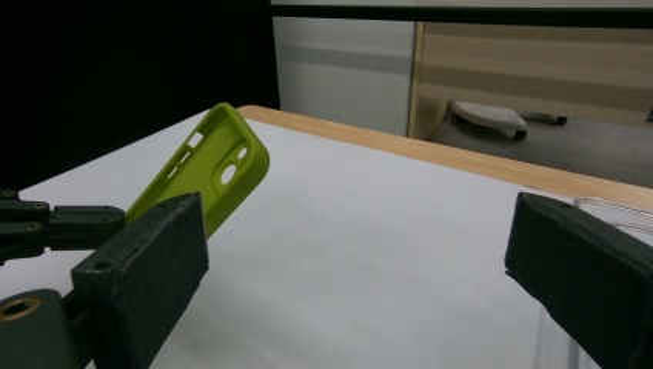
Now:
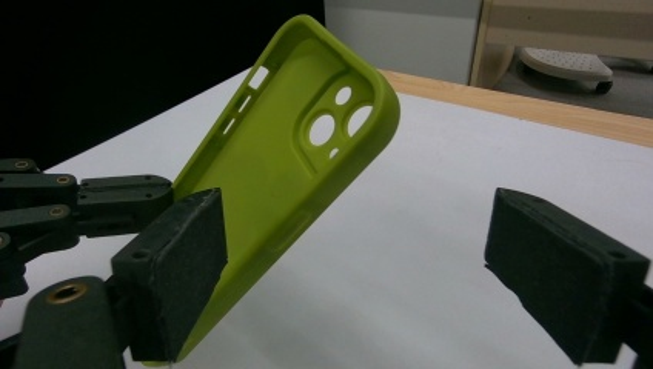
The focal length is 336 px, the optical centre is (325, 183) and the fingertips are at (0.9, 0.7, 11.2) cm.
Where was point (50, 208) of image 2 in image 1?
[26, 223]
